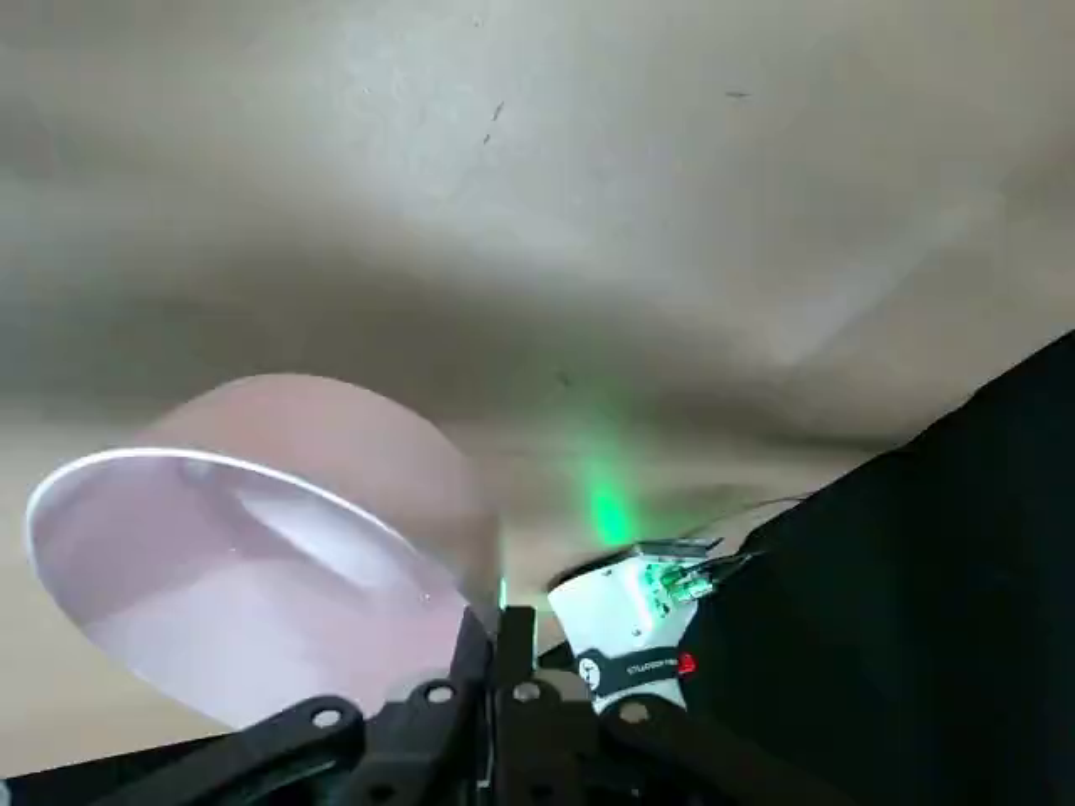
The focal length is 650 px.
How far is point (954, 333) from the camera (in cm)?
51.1
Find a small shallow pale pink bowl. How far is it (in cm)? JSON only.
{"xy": [225, 553], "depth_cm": 20.0}
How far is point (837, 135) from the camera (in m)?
0.306
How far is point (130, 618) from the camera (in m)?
0.173
